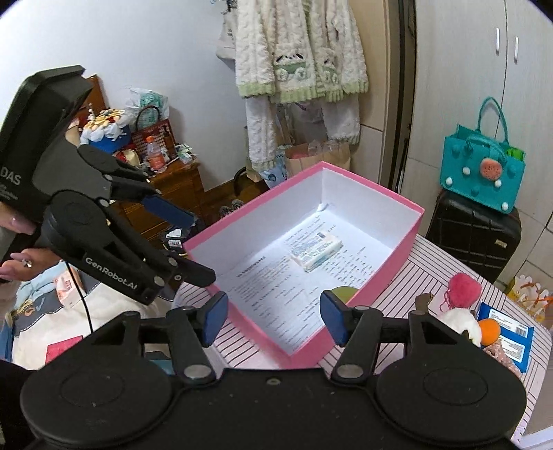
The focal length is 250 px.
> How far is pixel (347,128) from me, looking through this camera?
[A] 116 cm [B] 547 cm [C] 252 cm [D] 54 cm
[A]
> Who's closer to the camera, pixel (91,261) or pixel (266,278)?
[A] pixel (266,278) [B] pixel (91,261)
[B]
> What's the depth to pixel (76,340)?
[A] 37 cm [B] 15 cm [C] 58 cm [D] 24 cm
[C]
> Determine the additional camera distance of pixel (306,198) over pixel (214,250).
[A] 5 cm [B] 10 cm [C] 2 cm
[B]
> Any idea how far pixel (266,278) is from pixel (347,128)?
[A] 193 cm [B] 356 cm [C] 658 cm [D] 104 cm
[D]
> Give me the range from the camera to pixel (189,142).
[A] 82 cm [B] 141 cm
[B]
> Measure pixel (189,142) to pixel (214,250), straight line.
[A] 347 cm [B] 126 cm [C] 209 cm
[B]
